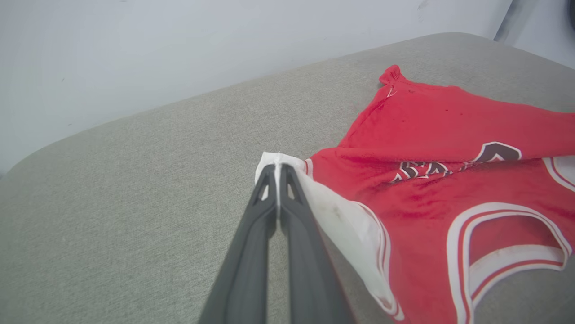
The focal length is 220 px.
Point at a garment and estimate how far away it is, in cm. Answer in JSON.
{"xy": [450, 162], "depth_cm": 22.6}
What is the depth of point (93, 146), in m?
0.350
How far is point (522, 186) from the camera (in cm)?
21.4
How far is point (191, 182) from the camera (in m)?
0.264
